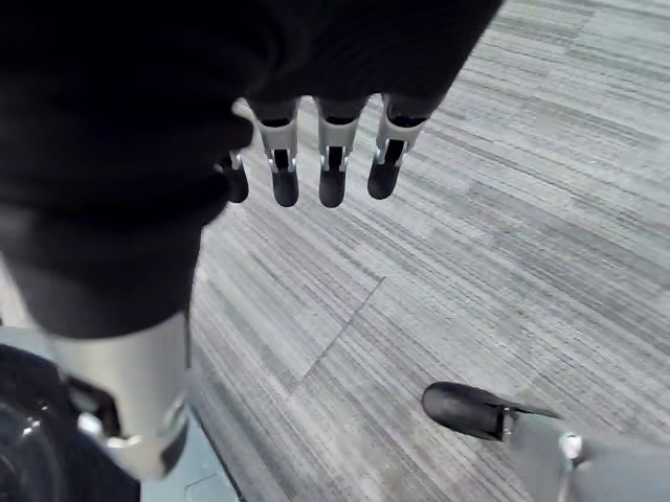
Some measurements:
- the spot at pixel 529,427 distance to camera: 376 mm
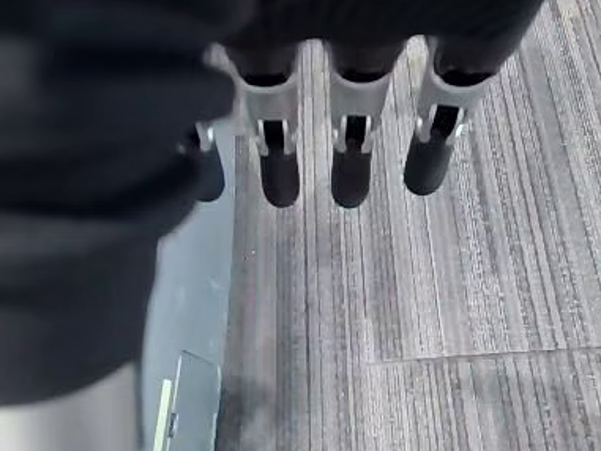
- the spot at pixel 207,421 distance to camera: 511 mm
